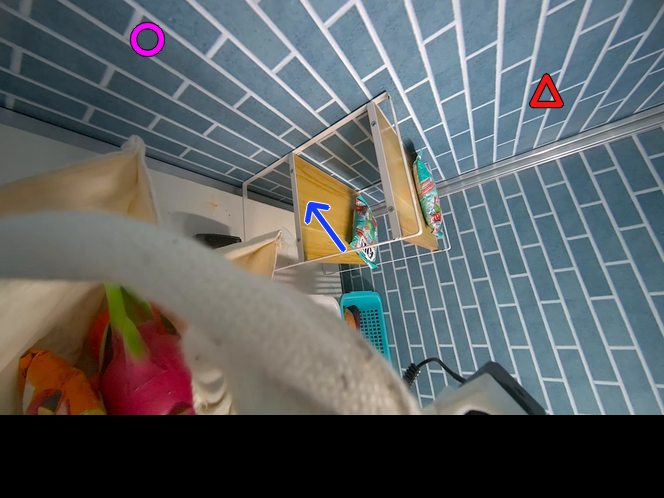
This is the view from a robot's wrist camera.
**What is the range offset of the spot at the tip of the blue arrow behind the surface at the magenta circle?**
9.1 inches

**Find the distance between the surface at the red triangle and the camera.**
16.0 inches

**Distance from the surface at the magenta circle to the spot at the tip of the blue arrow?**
12.2 inches

